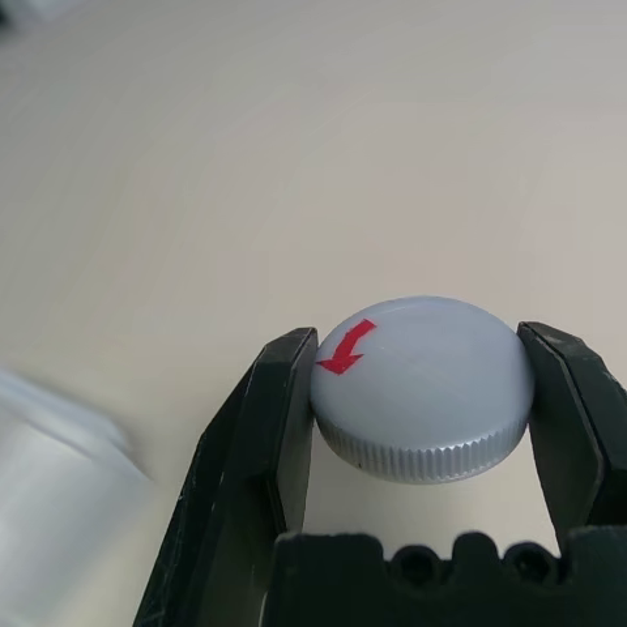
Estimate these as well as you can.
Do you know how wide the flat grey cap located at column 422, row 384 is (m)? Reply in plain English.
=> In reality, the flat grey cap located at column 422, row 384 is 0.048m wide.
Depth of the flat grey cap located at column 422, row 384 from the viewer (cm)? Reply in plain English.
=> From the viewpoint of this photo, the flat grey cap located at column 422, row 384 is 10.9cm away.
